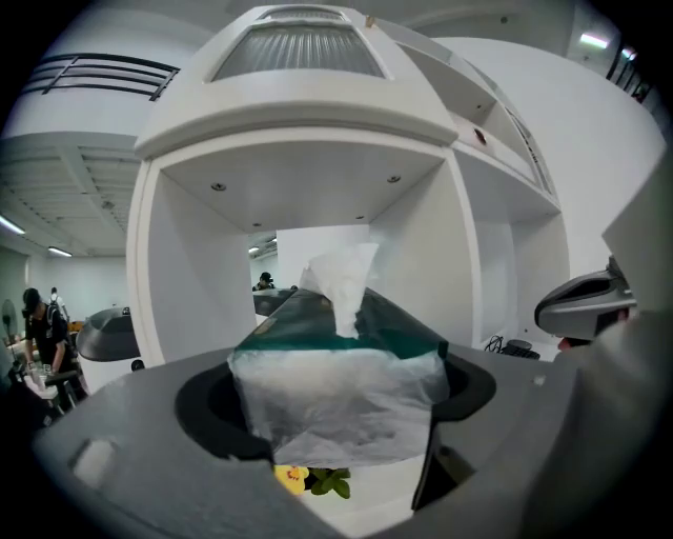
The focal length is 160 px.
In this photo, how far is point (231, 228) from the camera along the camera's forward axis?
0.718 ft

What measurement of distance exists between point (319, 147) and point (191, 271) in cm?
16.0

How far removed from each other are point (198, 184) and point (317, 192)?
125 millimetres

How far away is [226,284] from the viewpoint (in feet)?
0.62

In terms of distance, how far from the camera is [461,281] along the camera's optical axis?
12.8 centimetres

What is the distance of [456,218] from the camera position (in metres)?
0.12

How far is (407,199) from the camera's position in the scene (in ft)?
0.63

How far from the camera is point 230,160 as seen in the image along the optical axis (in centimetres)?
9.7

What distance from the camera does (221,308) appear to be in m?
0.17

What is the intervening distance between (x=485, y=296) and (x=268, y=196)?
2.797 ft

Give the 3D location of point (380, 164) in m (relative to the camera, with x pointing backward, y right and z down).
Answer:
(-0.133, 0.040, -0.098)

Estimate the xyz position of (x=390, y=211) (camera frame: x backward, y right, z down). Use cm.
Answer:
(-24.2, 8.5, -9.1)

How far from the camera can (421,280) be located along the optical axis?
0.19m

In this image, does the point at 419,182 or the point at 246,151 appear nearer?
the point at 246,151

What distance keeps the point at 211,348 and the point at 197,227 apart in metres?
0.13

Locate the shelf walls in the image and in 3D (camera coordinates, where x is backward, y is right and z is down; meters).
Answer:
[190, 283], at (-0.118, -0.139, 0.016)

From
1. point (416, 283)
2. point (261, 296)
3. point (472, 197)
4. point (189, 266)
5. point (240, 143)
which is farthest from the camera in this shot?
point (261, 296)

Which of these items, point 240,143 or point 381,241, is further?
point 381,241
